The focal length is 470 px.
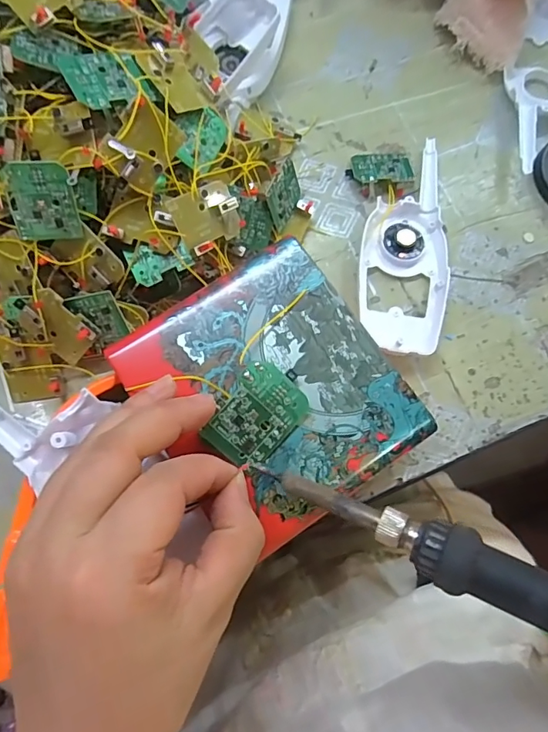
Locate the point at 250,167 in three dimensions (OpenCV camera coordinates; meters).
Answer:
(-0.015, -0.125, 0.298)

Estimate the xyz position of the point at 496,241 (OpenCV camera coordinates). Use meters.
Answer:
(0.159, -0.089, 0.335)

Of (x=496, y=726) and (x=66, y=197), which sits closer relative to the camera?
(x=496, y=726)

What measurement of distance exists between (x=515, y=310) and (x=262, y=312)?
0.650 feet

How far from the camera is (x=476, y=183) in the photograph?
34.7cm

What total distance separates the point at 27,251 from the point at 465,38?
35.4 cm

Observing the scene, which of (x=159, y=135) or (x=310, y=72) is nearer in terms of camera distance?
(x=159, y=135)

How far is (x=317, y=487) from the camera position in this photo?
0.185 m

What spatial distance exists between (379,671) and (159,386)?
208 mm

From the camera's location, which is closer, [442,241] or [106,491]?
[106,491]

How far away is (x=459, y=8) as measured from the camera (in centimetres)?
35.7

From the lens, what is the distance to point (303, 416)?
20.8 cm

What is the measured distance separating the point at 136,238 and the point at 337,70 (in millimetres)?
221

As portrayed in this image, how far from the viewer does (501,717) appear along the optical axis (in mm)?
198

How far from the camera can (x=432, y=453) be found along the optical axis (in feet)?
0.976

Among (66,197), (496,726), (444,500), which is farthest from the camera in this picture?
(444,500)

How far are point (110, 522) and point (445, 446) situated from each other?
0.221 metres

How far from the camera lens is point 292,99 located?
14.26 inches

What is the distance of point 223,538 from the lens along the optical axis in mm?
172

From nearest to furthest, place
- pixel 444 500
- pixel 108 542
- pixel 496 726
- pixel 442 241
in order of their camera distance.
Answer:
1. pixel 108 542
2. pixel 496 726
3. pixel 442 241
4. pixel 444 500

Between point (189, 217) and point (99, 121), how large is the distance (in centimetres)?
6.7

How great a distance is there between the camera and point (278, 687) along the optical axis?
264 mm

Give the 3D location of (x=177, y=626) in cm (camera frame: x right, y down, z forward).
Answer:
(-3.1, 8.3, 14.9)
